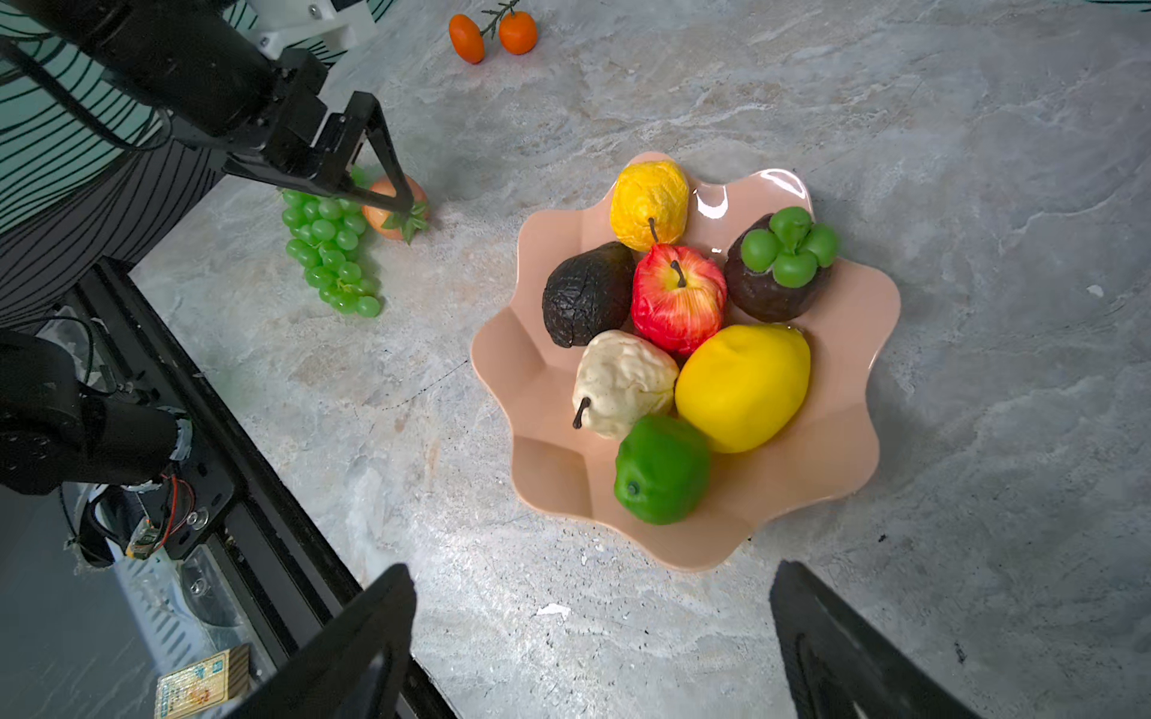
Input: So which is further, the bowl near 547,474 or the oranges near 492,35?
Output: the oranges
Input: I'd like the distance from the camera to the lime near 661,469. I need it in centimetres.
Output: ~19.7 centimetres
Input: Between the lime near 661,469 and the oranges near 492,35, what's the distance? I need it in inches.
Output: ~20.9 inches
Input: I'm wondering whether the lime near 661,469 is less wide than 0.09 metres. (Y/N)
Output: Y
